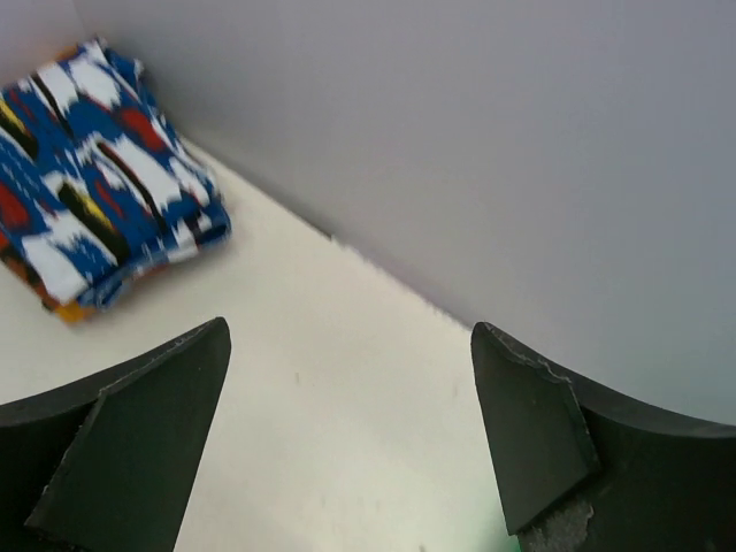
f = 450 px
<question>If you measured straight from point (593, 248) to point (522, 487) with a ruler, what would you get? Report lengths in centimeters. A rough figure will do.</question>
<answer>About 30 centimeters.</answer>
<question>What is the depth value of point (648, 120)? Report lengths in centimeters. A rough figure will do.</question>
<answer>About 27 centimeters.</answer>
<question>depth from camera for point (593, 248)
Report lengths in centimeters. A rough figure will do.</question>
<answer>About 36 centimeters.</answer>
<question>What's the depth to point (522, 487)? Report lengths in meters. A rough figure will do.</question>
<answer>About 0.10 meters.</answer>
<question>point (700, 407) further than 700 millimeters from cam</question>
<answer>No.</answer>
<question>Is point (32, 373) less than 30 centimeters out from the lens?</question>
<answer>No.</answer>
